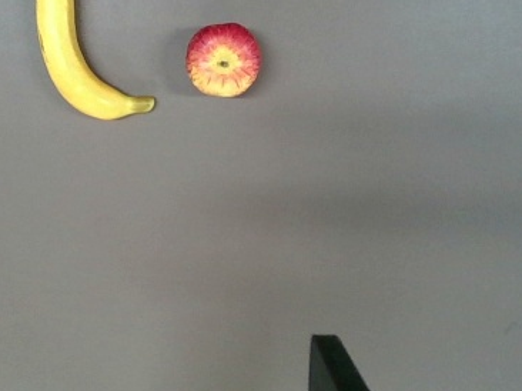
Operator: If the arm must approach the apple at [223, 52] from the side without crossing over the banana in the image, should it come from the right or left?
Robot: Right.
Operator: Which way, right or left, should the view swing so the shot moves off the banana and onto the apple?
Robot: Right.
